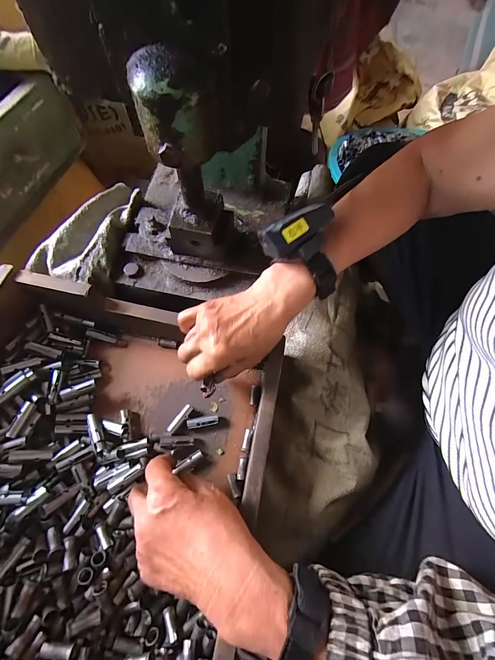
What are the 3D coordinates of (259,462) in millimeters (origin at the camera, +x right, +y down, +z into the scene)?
(12, 130, 302)

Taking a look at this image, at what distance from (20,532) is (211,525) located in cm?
18.8

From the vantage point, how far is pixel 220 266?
399 millimetres

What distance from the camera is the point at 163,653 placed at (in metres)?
0.25

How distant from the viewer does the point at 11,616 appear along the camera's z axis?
24.0cm

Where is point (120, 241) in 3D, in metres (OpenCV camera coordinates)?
(-0.170, -0.118, 0.412)

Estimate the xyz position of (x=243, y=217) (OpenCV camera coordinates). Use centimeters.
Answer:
(-0.6, -16.5, 45.1)

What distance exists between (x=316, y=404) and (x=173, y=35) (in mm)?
364

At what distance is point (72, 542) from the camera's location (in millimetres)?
275

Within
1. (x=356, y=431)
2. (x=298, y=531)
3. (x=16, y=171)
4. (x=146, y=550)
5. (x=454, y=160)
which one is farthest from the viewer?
(x=16, y=171)

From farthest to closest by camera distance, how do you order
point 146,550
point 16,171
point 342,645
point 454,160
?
point 16,171, point 454,160, point 146,550, point 342,645

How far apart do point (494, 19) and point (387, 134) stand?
3.001 ft

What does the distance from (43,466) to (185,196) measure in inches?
12.29

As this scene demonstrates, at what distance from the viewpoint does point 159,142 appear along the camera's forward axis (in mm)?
247

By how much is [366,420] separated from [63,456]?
348 mm

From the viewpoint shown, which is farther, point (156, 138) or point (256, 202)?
point (256, 202)

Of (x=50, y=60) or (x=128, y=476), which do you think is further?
(x=128, y=476)

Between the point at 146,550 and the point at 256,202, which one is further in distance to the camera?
the point at 256,202

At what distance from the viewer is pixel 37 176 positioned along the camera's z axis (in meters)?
0.49

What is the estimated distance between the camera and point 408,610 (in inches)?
8.17

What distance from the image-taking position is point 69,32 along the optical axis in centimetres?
21.5

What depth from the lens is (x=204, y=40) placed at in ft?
0.66

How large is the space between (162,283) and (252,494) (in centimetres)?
27.6
